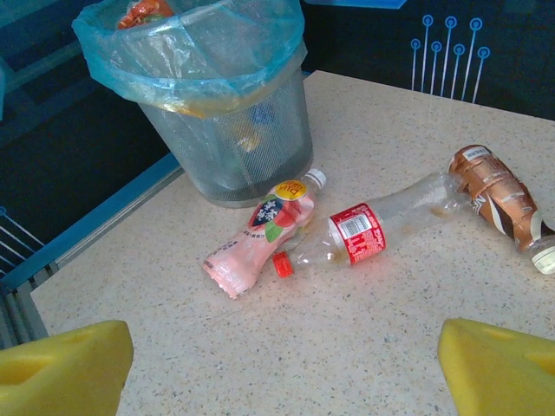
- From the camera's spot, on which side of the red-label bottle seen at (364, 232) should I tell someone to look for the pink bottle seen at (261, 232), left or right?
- Left.
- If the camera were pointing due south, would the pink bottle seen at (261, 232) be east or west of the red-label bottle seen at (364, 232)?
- East.
